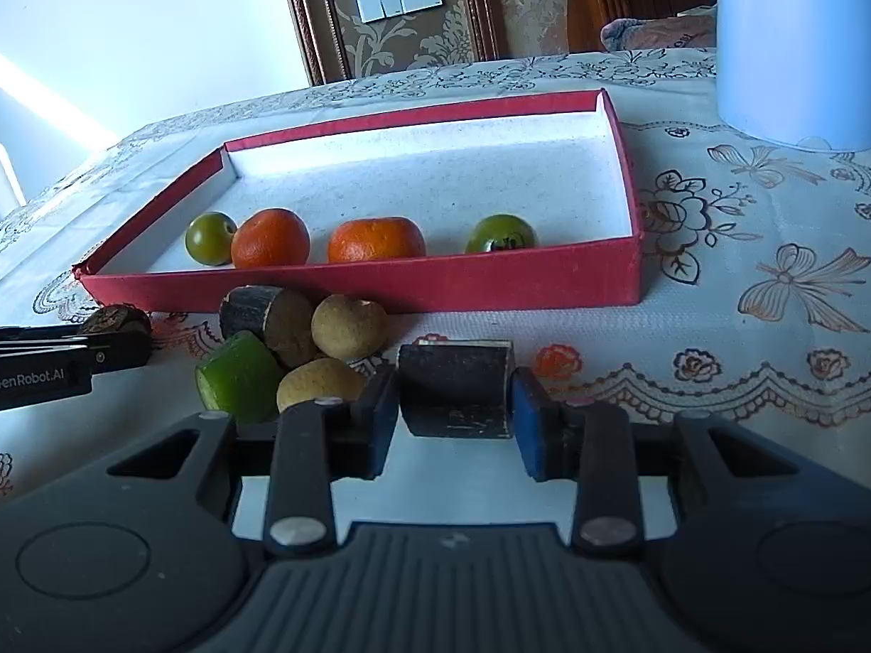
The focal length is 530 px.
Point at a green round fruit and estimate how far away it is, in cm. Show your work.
Pixel: (502, 231)
Edges: (471, 234), (532, 229)
Size in the image = sqrt((532 - 471)^2 + (234 - 229)^2) = 61 px
Actual size ≈ 2.7 cm
Distance = focal length * actual size / size in the image = 530 * 2.7 / 61 = 23.5 cm
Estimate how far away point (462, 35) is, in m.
1.077
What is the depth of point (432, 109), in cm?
38.0
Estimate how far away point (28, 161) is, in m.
0.828
